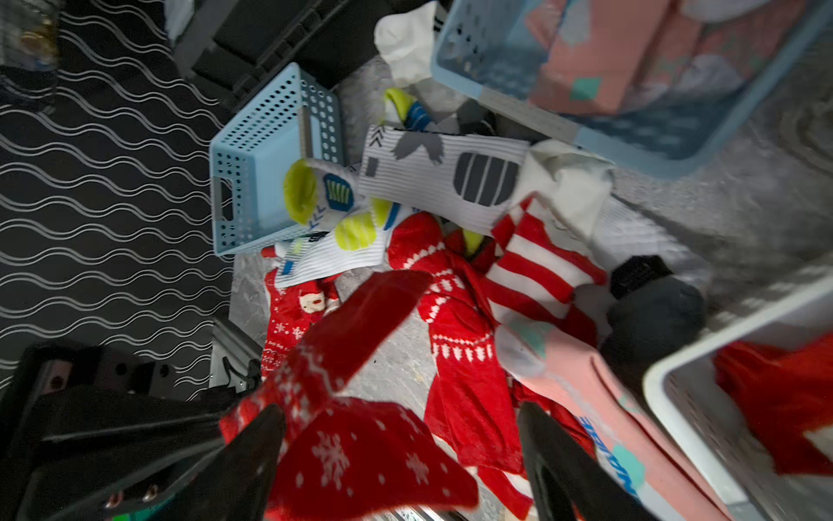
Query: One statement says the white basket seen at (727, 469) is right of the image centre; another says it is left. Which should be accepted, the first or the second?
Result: The first
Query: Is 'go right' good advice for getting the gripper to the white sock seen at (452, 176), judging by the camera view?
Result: Yes
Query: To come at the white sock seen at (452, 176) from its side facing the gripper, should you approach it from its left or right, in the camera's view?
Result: Left
